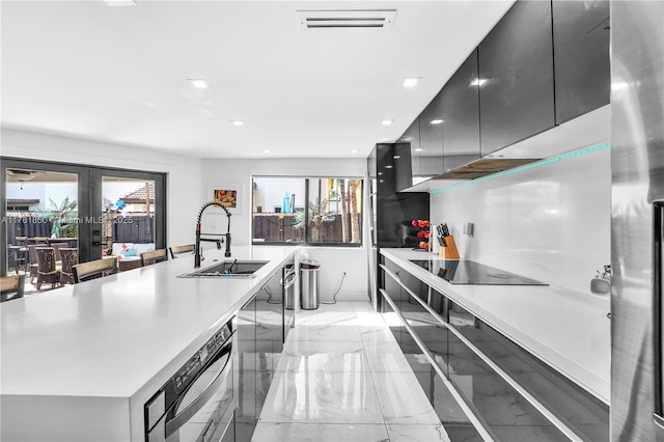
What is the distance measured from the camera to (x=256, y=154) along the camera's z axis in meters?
5.27

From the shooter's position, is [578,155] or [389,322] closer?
[578,155]

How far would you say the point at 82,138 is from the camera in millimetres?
4254

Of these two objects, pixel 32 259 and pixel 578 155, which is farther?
pixel 32 259

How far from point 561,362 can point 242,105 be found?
9.61 feet

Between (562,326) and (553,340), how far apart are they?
0.20 m

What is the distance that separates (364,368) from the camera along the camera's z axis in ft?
9.59

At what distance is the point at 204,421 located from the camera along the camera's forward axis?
102 cm

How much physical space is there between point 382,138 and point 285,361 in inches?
112

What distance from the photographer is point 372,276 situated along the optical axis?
4.91 metres

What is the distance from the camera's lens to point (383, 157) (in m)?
4.59

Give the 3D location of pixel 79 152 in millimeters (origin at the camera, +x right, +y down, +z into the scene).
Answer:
(-3297, -900, 4312)

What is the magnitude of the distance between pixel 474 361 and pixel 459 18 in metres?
1.70

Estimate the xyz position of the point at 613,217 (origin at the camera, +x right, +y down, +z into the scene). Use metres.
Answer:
(0.41, -0.01, 0.48)

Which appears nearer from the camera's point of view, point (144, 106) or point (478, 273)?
point (478, 273)

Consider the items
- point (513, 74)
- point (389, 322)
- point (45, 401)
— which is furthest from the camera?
point (389, 322)

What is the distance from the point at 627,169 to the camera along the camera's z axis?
1.49 ft

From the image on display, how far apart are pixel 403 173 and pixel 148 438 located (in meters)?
3.67

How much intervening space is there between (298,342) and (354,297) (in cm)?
211

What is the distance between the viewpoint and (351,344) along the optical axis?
11.5 ft

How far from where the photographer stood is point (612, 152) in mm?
472

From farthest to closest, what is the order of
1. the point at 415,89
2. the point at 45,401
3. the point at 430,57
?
the point at 415,89 > the point at 430,57 > the point at 45,401

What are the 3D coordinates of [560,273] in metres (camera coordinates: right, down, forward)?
(1.28, 0.29, 1.85)
